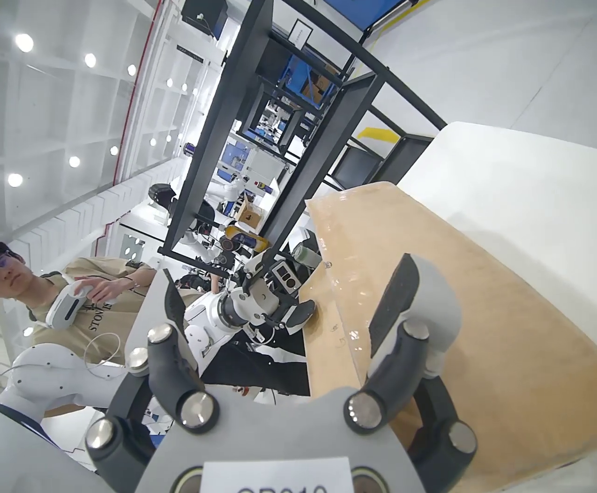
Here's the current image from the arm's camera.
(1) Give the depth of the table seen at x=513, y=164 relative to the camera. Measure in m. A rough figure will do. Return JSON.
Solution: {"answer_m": 0.32}
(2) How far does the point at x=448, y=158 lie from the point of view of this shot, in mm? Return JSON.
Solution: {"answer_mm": 438}
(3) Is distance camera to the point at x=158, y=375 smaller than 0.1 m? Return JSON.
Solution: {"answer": true}
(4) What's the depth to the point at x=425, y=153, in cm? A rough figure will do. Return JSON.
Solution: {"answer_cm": 51}
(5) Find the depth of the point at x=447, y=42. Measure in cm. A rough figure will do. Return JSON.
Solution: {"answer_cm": 155}
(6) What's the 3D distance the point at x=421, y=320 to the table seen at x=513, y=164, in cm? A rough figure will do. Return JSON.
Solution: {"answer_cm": 40}
